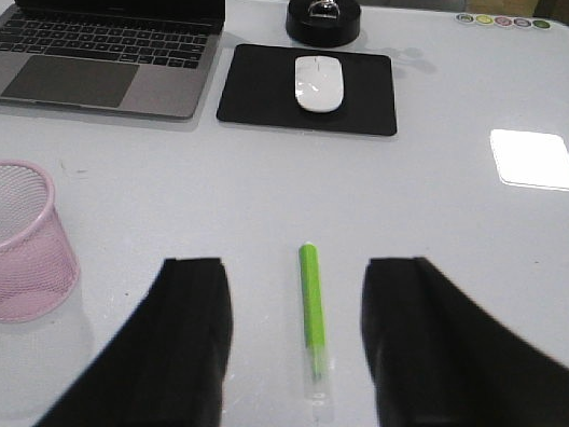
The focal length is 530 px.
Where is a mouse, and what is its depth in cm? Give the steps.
Location: (319, 81)
Edges: (295, 84), (343, 84)
Size in the image = 343 − 295 = 48 px
Actual size ≈ 5.6 cm
Distance = focal length × actual size / size in the image = 530 × 5.6 / 48 = 61.8 cm
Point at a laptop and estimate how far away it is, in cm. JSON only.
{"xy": [112, 25], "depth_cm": 72.7}
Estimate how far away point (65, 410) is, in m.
0.070
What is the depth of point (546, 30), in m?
0.776
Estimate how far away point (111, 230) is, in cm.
48.9
